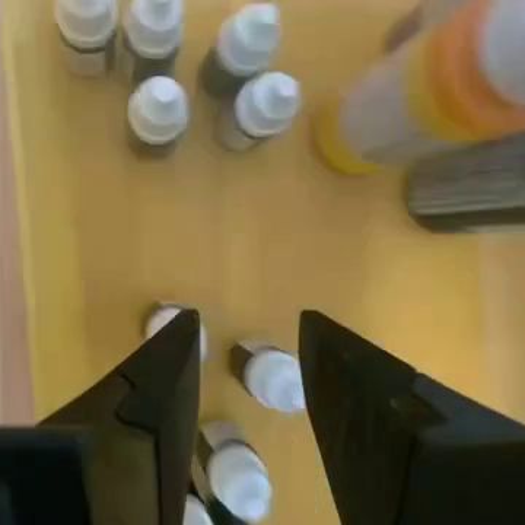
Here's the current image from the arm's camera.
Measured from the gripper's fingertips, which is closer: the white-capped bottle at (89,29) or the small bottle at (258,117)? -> small bottle
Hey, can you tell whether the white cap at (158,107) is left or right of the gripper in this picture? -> left
